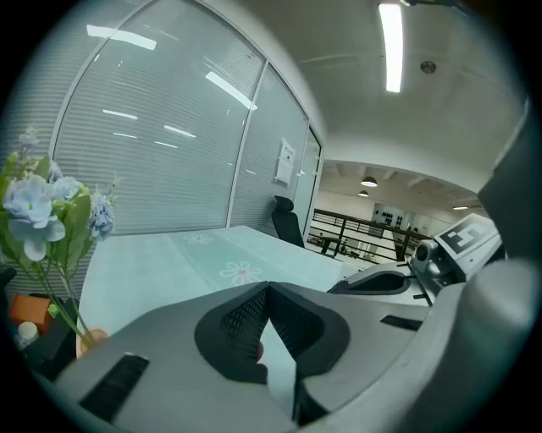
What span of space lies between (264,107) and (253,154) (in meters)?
0.479

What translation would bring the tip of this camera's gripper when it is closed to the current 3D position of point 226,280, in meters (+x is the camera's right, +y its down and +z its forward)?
(-0.157, 0.161, 0.276)

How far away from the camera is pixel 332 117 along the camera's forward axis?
243.4cm

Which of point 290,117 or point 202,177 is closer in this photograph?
point 202,177

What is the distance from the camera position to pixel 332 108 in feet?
7.823

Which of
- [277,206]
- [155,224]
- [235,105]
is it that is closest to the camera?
[155,224]

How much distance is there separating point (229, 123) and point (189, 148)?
0.357 m

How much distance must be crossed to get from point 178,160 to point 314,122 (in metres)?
2.179

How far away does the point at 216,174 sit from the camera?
803mm

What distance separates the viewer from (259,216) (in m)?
1.290

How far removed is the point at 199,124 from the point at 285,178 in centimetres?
108.6

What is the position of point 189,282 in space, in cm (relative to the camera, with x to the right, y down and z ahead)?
(-25.0, 20.5, 32.5)

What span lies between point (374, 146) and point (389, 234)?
2.527 meters

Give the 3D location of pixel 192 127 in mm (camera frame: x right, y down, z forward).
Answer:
(-456, -517, 585)

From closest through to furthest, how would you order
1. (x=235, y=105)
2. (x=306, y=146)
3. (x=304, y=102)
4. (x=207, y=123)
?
(x=207, y=123) → (x=235, y=105) → (x=304, y=102) → (x=306, y=146)

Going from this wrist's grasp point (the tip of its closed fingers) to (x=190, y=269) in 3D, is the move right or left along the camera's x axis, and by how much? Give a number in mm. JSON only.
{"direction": "left", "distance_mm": 293}

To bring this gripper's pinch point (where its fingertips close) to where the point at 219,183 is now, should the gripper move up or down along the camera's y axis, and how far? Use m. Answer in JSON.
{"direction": "up", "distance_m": 0.283}

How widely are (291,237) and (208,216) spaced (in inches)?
33.73

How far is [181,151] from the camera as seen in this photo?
1.924 ft

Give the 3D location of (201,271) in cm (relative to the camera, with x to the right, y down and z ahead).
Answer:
(-24.2, 19.6, 39.4)

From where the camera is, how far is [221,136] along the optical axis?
2.460 ft

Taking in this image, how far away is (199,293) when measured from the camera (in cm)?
29.7

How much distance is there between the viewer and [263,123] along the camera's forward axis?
1.019 metres

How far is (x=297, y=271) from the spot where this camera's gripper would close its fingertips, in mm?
467

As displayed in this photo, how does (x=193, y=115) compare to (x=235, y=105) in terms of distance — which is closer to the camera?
(x=193, y=115)

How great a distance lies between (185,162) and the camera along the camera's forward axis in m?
0.624

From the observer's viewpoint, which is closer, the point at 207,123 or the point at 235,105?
the point at 207,123
